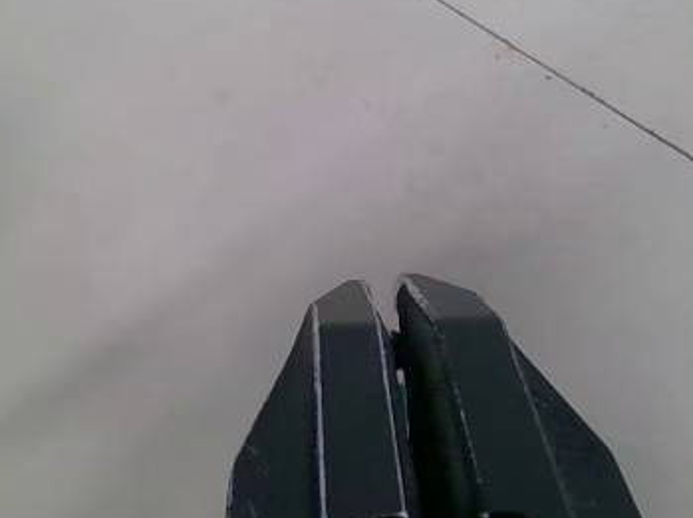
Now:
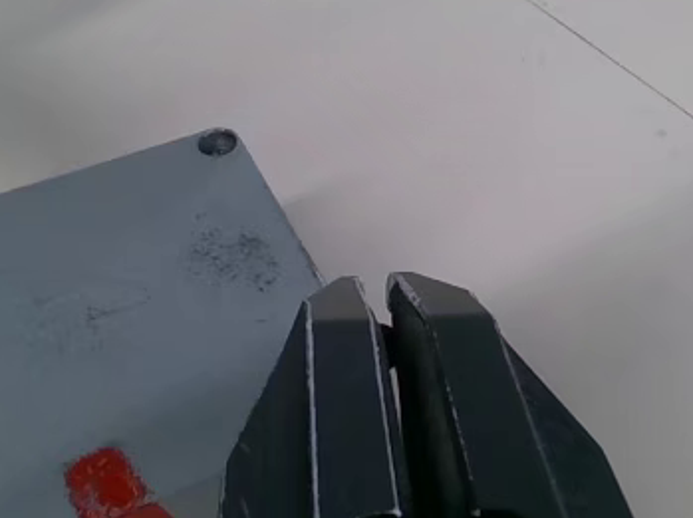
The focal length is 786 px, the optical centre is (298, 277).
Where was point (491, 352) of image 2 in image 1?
on the gripper
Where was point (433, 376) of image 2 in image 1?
on the gripper
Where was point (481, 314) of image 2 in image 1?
on the gripper
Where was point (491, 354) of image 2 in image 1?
on the gripper
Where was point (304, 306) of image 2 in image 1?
on the gripper
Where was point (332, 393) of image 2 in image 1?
on the gripper
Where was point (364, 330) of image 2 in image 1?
on the gripper
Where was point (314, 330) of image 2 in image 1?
on the gripper
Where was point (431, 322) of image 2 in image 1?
on the gripper
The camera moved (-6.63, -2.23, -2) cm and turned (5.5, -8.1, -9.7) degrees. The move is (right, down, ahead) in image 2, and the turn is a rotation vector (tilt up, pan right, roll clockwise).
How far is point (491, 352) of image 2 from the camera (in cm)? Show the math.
Same point in image 1: it moves with the camera, so can't triangulate
Depth ≈ 7.3 cm
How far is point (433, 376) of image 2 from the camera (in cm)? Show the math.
Same point in image 1: it moves with the camera, so can't triangulate
Depth ≈ 7.2 cm
